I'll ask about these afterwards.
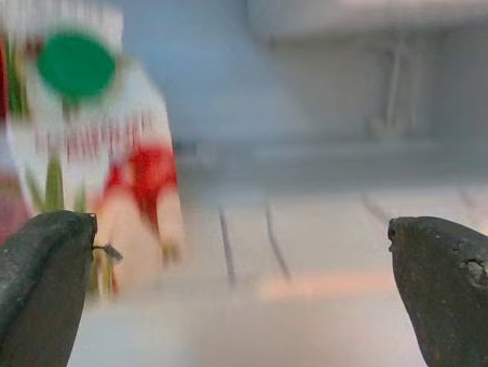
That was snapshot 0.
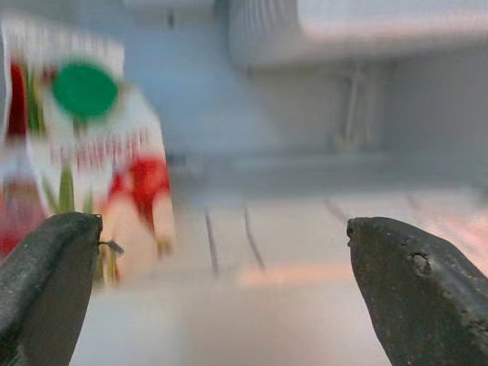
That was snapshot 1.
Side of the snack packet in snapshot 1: left.
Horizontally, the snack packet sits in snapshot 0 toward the left.
